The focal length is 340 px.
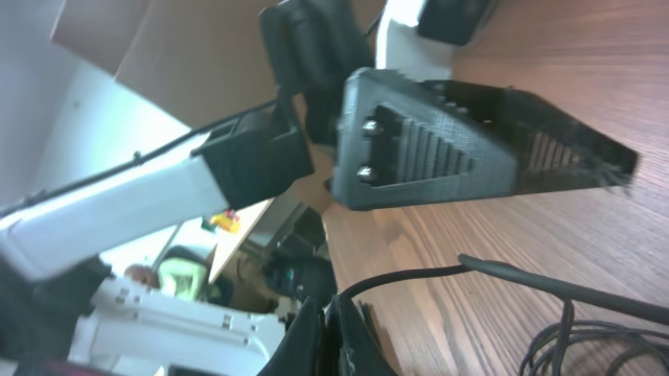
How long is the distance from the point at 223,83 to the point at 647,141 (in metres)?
0.752

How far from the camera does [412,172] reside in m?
0.137

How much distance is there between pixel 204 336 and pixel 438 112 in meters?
0.318

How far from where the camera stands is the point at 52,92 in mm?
2049

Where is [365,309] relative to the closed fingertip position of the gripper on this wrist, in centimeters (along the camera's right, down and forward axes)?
(5.5, 16.1, 44.8)

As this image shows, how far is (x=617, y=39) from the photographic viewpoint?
41.9cm

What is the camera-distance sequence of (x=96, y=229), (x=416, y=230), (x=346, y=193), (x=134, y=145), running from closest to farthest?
(x=346, y=193)
(x=96, y=229)
(x=416, y=230)
(x=134, y=145)

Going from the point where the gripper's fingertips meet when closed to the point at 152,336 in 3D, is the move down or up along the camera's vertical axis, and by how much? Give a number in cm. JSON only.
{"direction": "down", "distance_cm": 10.8}

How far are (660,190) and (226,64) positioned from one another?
765mm

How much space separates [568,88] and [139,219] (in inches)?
20.54

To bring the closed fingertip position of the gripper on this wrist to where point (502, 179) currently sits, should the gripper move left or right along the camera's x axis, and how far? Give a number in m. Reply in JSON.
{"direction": "right", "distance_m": 0.056}

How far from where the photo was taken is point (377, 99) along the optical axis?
0.142m

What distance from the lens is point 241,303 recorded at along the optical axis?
2537mm

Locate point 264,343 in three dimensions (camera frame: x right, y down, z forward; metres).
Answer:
(-0.069, 0.163, 0.352)

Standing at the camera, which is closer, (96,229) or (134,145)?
(96,229)

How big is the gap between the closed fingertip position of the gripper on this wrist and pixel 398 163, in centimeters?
7.1

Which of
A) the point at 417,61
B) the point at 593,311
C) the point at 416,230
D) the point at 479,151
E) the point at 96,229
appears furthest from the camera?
the point at 416,230

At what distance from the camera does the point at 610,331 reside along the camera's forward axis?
27.6 cm

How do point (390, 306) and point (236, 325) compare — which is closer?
point (236, 325)

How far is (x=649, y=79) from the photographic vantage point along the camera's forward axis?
1.178 feet

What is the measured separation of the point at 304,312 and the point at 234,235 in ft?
7.299

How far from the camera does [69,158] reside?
2.221 m

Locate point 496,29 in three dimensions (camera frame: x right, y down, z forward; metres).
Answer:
(0.328, -0.313, 0.668)

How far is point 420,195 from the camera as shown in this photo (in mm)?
135

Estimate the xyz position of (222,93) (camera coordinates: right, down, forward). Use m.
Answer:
(-0.257, -0.222, 0.799)

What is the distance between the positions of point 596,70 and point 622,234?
0.758ft

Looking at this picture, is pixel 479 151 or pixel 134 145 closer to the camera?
pixel 479 151
